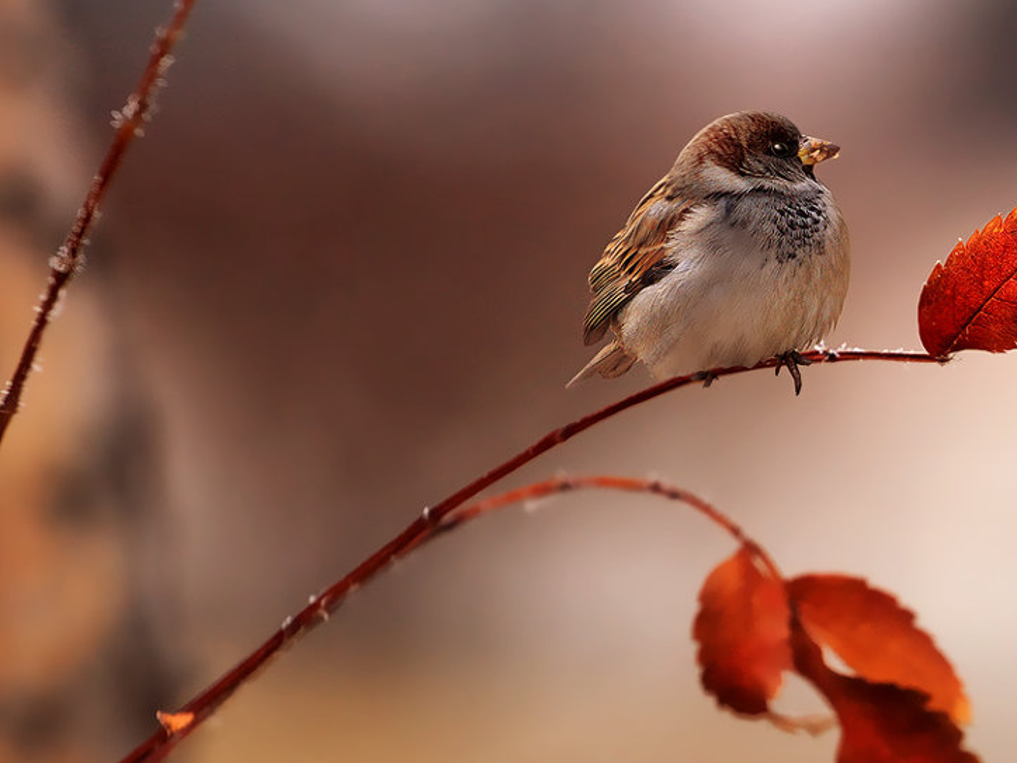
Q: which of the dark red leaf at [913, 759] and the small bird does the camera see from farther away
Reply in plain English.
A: The small bird is more distant.
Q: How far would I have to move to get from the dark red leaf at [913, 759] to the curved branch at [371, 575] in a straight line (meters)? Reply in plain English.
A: Straight line: 0.183 meters.
